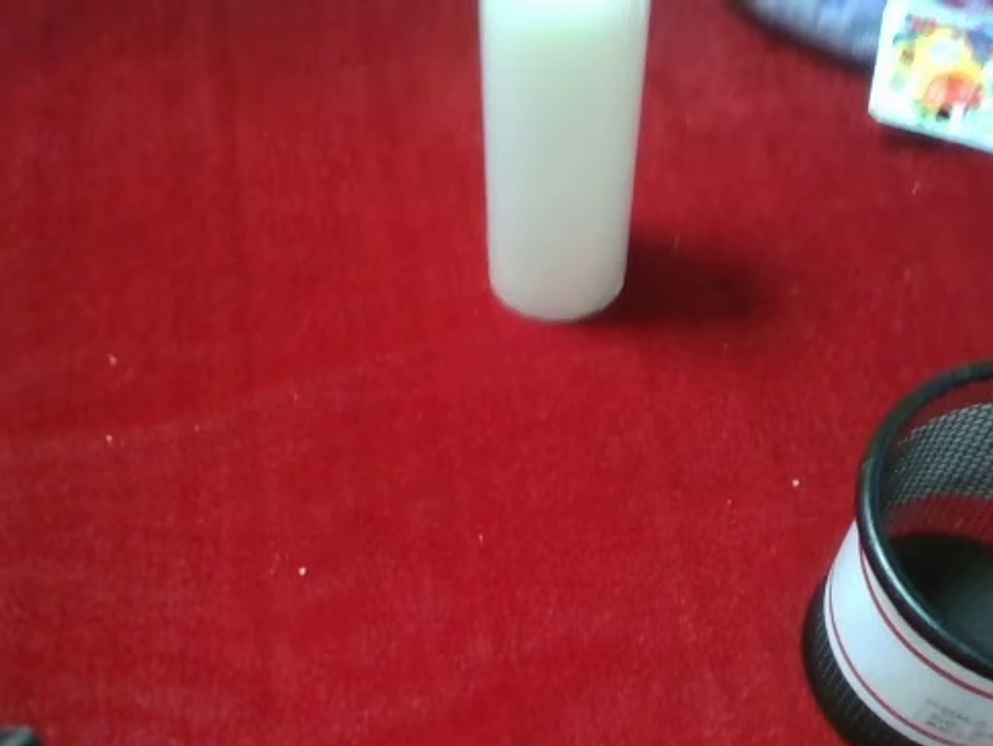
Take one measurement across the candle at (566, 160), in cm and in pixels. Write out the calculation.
Real span: about 4.6 cm
Endpoints: (487, 160), (634, 160)
Span in the image = 634 - 487 = 147 px
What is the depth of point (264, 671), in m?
0.379
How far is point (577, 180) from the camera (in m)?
0.379
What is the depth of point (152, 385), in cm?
42.9
